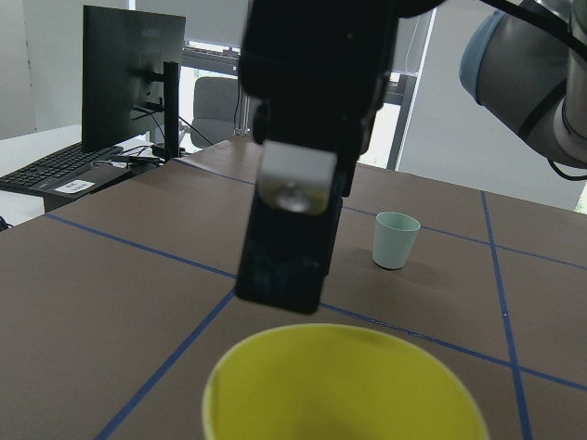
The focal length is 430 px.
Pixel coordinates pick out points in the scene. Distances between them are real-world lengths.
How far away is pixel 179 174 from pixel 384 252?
0.55 m

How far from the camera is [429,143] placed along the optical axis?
2329 mm

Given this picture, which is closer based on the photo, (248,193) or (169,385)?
(169,385)

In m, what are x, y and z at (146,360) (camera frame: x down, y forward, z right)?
(0.162, 0.495, -0.170)

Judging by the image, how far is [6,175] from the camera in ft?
3.46

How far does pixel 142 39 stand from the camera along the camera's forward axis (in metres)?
1.05

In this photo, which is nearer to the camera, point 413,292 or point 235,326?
point 235,326

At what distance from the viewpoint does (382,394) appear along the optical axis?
0.17m

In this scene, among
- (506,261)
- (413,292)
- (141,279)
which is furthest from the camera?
(506,261)

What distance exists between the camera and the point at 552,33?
262 millimetres

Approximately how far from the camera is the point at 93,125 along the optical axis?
0.95 m

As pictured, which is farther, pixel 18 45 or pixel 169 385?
pixel 18 45

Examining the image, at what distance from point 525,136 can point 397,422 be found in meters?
0.32

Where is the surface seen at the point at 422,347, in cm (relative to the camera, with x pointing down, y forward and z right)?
(17.3, 58.3, 17.4)

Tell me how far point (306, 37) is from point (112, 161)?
1181 mm

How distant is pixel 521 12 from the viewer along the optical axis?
0.25 m

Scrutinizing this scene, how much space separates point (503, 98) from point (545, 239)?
2.489 ft

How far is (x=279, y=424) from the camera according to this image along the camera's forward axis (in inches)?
6.56

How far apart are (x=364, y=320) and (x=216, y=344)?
21.7 centimetres

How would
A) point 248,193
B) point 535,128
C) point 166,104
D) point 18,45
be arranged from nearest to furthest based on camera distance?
1. point 535,128
2. point 248,193
3. point 166,104
4. point 18,45

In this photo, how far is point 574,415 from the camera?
0.52 m

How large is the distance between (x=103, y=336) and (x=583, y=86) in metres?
0.54

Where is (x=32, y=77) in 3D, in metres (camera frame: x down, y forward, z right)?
(-0.653, 1.966, -1.192)
